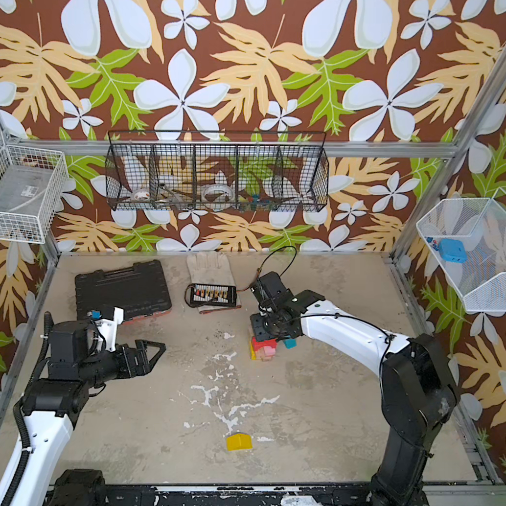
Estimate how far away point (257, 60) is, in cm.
79.3
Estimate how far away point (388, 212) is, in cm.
112.8
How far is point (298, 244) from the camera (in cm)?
124.1
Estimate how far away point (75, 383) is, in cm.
55.9
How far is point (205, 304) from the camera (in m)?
1.066
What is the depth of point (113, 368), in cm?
67.1
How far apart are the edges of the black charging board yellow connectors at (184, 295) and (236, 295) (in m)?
0.157
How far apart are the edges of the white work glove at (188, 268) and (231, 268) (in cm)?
14.1
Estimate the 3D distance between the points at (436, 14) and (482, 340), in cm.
73.0
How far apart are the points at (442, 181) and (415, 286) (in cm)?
33.8
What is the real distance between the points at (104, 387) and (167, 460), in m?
0.273
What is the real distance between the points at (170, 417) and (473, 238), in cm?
88.4
